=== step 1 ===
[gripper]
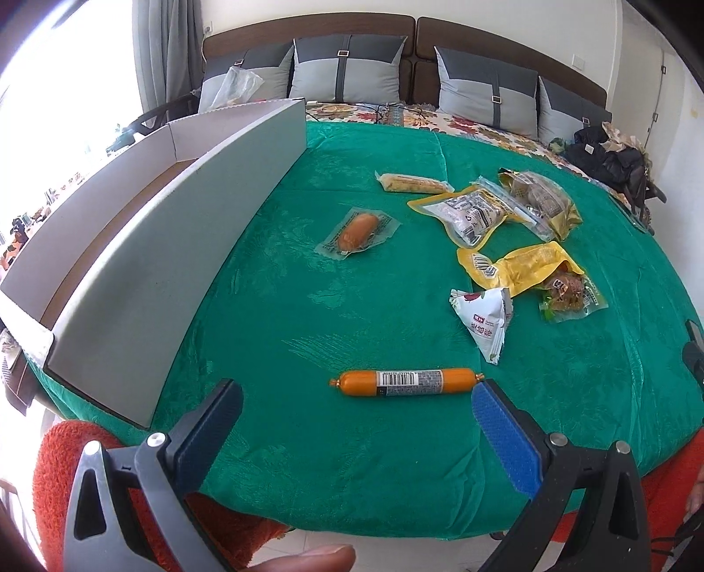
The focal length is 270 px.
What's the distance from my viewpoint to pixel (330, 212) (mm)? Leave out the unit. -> 301
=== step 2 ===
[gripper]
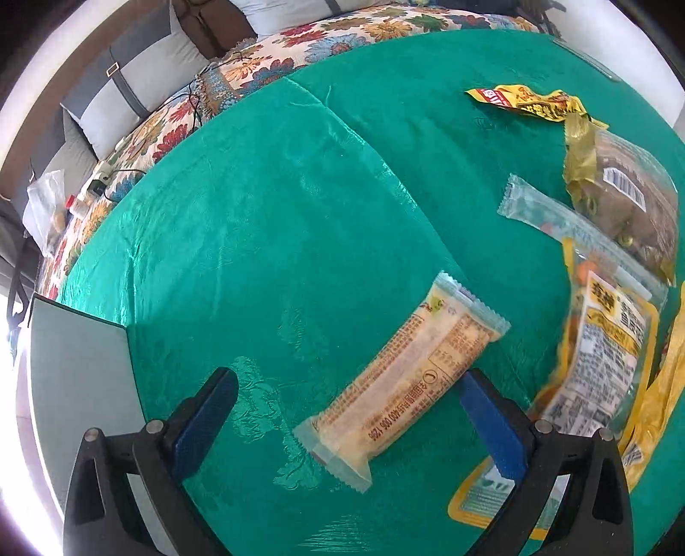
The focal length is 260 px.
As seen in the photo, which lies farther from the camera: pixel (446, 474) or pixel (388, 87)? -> pixel (388, 87)
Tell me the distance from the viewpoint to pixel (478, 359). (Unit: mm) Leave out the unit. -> 114
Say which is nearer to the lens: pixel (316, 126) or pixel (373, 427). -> pixel (373, 427)
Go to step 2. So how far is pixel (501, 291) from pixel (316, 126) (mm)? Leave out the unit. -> 186
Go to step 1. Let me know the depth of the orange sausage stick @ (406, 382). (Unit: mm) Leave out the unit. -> 163
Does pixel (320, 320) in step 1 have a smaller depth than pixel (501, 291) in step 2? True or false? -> False.
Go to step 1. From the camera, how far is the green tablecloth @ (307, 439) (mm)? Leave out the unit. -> 152
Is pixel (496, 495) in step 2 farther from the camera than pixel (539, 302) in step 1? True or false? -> False.
